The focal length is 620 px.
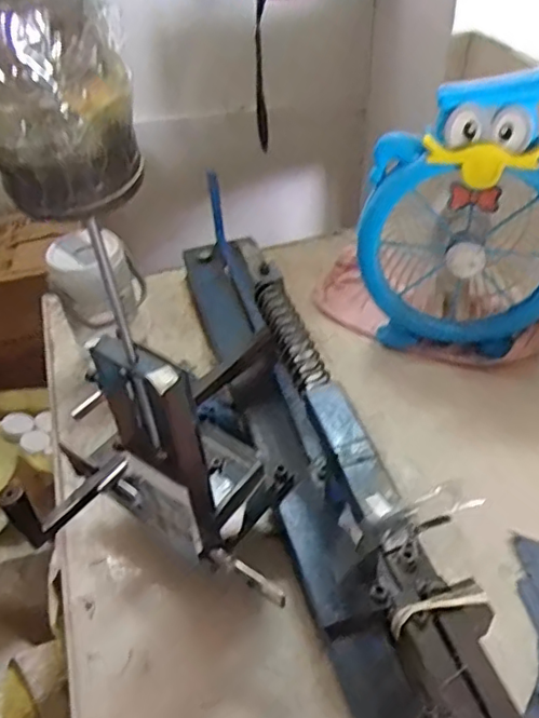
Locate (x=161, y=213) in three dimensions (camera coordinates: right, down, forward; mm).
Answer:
(-217, -296, 1278)

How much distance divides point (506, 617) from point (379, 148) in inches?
17.78

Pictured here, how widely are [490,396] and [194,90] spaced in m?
0.804

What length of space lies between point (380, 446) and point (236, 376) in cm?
16.7

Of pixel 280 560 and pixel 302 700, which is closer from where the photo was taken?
pixel 302 700

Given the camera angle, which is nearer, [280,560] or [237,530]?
[237,530]

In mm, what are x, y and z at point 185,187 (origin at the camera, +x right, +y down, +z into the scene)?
(-170, -350, 1283)

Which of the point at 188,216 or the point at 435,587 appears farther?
the point at 188,216

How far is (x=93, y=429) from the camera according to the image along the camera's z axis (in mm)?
713

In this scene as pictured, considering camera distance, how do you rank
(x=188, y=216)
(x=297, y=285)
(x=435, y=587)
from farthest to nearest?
(x=188, y=216) → (x=297, y=285) → (x=435, y=587)

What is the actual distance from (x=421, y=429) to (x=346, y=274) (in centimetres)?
27.9

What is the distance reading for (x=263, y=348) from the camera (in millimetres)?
659

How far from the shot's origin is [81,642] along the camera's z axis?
0.526 m

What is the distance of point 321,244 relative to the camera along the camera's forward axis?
888 mm

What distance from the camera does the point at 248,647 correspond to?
0.515m

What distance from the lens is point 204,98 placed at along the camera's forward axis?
1170 millimetres

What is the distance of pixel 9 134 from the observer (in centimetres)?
23.4

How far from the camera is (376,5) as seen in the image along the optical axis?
41.02 inches

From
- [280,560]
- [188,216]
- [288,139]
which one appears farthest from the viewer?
[188,216]

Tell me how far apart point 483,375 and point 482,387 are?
0.019 metres

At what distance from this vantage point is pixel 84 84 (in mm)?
236

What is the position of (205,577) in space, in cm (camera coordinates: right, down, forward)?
(-5.6, 19.5, 56.1)

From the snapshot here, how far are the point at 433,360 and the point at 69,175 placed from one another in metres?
0.564
